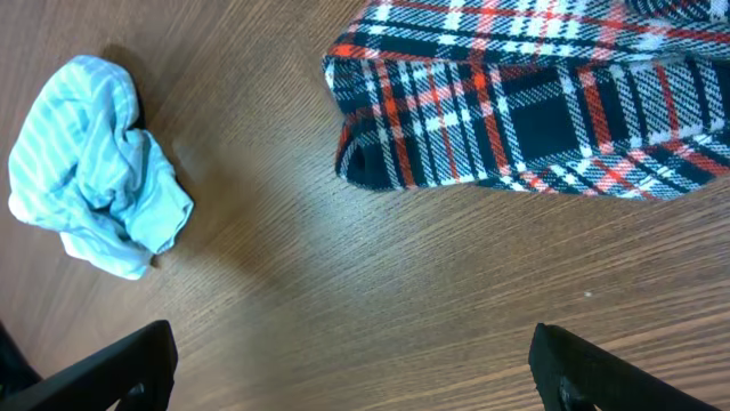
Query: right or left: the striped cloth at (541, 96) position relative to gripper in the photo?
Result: right
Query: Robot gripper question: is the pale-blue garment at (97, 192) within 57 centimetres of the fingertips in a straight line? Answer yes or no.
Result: yes
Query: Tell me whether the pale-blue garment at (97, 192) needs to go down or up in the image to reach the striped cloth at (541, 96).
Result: up
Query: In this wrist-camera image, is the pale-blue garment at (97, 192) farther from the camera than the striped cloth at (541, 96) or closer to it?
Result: farther
